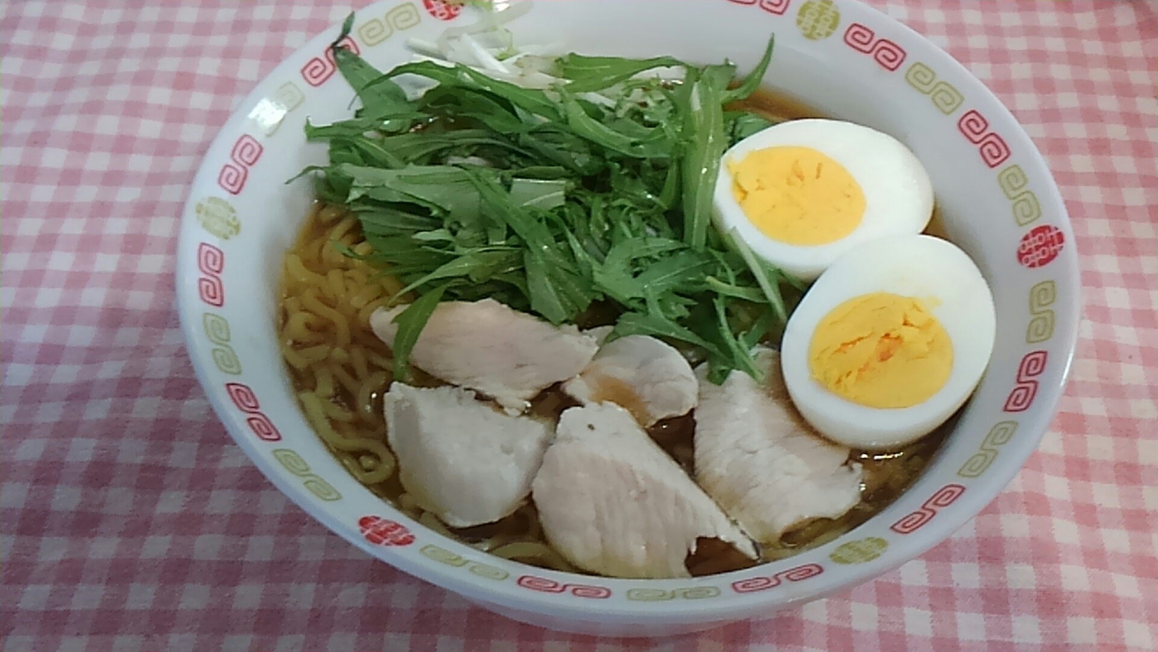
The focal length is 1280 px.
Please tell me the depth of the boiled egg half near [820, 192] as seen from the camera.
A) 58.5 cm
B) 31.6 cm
B
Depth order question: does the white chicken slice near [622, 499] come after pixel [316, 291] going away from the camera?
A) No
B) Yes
A
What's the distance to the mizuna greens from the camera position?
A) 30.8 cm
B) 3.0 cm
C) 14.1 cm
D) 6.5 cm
A
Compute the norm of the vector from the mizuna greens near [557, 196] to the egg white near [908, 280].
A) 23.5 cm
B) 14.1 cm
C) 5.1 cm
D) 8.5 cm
D
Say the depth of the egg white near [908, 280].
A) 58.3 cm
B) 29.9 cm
B
